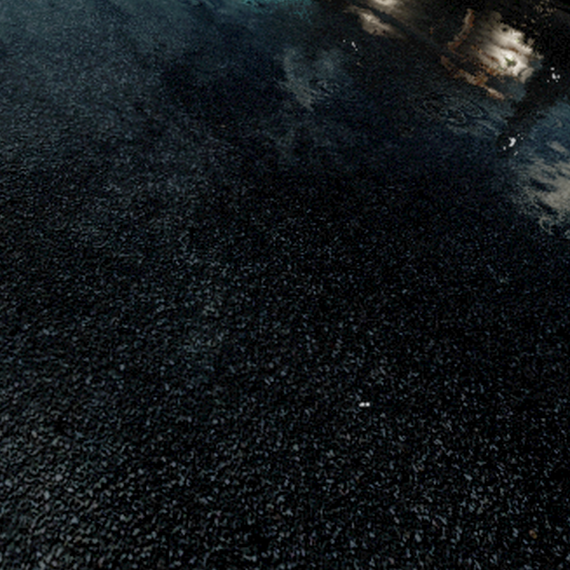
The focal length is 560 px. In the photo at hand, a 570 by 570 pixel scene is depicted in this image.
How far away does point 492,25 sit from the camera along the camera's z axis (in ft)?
17.9

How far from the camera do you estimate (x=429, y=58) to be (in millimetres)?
3915

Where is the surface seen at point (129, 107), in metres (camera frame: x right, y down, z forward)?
(-0.62, -0.71, 2.09)

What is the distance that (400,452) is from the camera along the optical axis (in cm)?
135

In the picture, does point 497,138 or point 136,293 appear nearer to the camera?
point 136,293

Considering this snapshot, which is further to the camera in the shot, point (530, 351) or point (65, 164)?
point (530, 351)

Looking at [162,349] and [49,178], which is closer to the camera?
[162,349]

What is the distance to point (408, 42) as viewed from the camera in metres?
4.09

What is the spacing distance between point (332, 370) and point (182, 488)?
50 cm

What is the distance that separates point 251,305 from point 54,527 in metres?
0.72

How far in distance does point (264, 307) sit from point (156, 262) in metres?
0.32

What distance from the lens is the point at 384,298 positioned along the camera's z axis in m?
1.73

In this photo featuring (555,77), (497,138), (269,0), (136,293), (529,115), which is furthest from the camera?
(555,77)

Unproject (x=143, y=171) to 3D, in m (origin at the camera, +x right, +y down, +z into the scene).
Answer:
(-0.48, -0.38, 1.79)

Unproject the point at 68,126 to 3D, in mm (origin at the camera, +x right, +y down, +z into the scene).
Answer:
(-773, -565, 1841)

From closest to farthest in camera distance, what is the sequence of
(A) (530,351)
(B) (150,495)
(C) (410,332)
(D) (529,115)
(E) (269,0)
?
(B) (150,495), (C) (410,332), (A) (530,351), (D) (529,115), (E) (269,0)

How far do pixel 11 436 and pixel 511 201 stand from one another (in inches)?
85.7

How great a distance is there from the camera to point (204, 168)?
1.93m

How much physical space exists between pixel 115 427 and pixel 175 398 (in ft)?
0.48

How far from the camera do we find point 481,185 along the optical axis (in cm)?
255

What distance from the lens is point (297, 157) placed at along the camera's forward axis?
221 centimetres

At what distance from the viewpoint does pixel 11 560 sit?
35.5 inches

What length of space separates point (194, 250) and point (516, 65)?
385cm
